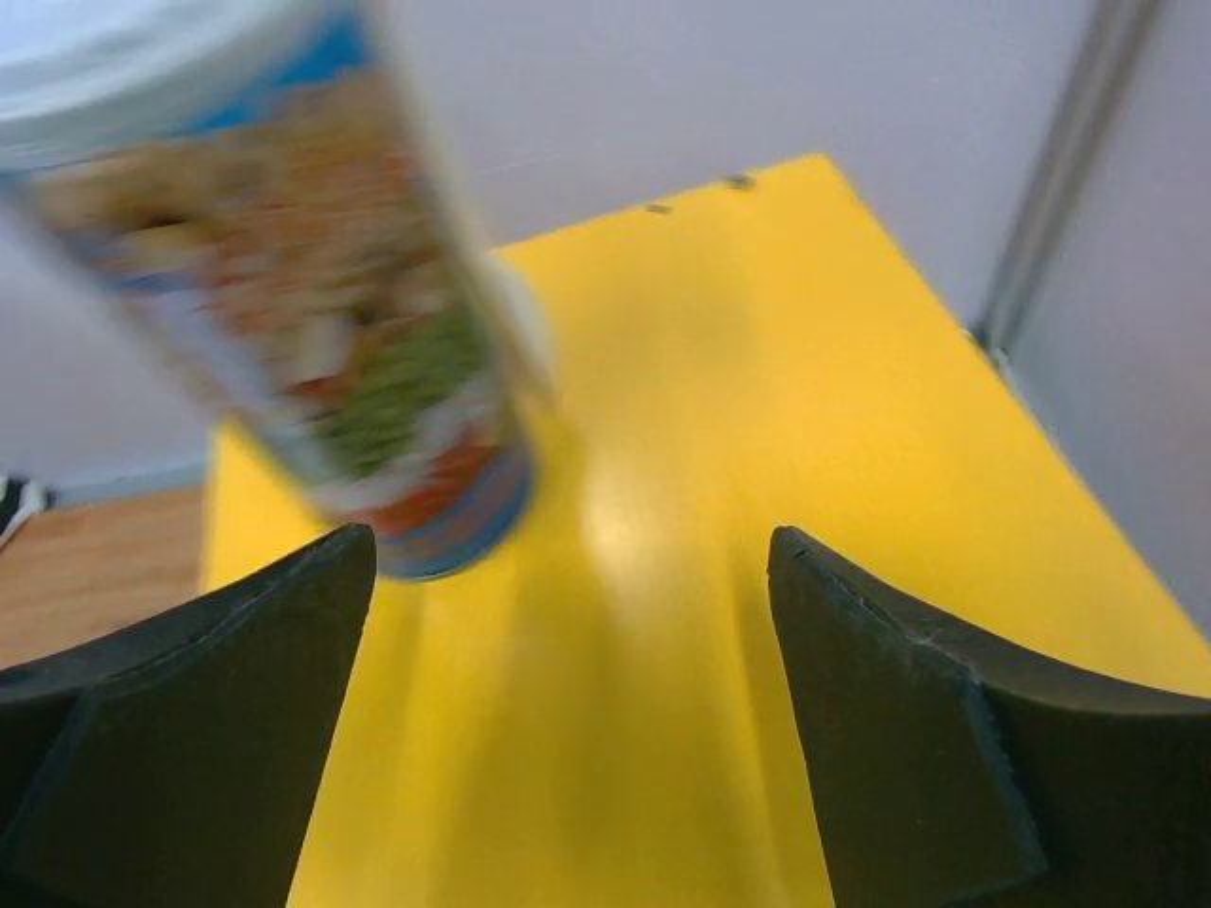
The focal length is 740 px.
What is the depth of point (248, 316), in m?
0.122
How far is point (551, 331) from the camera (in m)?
0.247
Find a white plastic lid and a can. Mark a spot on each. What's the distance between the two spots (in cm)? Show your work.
White plastic lid: pixel (99, 74), depth ≈ 9.1 cm
Can: pixel (224, 156), depth ≈ 10.2 cm
Offset in the image plane ≈ 1.1 cm
Depth offset = 10.2 - 9.1 = 1.1 cm
Total distance = √(offset in the image plane² + depth offset²) = √(1.1² + 1.1²) = 1.6 cm
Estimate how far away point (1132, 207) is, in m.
0.473
